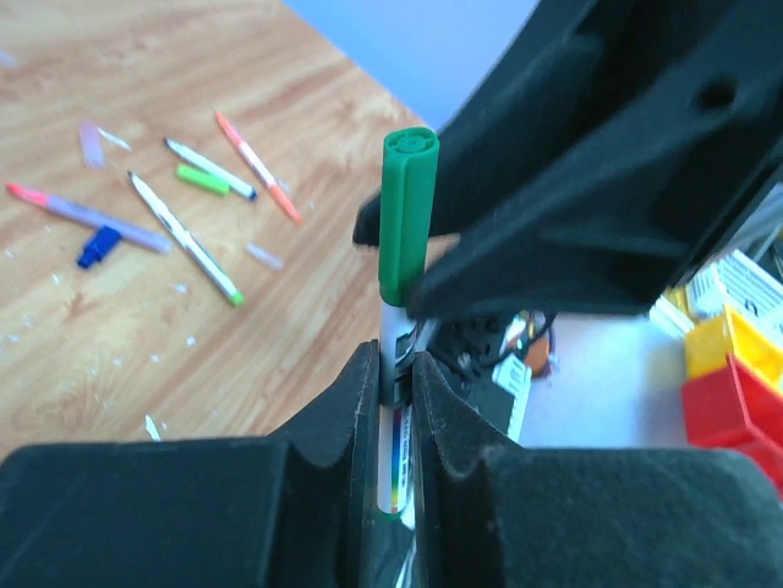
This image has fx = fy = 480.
Q1. With respect to the camera, is the green cap seen at (411, 150) moved farther or closer when it's brought to the pale red pen seen at (235, 137)?
A1. farther

Q2. which direction in depth does the green cap seen at (411, 150) travel to get to the white pen seen at (180, 233): farther from the camera or closer to it?
A2. farther

Q3. Horizontally in the photo, is the path from the green cap seen at (411, 150) to the pale red pen seen at (235, 137) to the right or to the left?
A3. left

Q4. Does the white pen seen at (180, 233) have to shift right or left so it's in the horizontal middle of the photo?
A4. right

Q5. Down or up: in the picture, where is the pale red pen seen at (235, 137) compared with the white pen seen at (180, 233)?
A5. up

